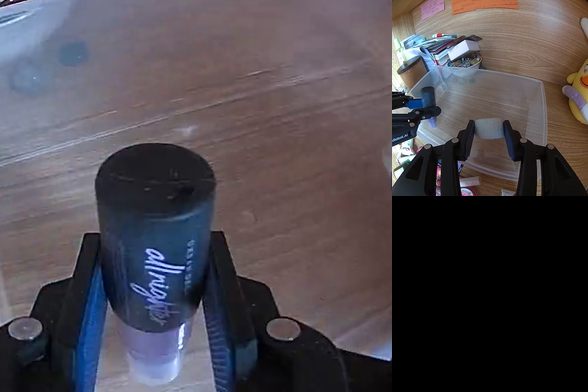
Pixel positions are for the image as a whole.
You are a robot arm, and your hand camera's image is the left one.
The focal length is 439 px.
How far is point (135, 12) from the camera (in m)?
0.18
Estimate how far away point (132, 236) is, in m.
0.09
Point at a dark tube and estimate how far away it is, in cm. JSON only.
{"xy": [157, 218], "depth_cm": 8.5}
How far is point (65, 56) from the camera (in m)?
0.20
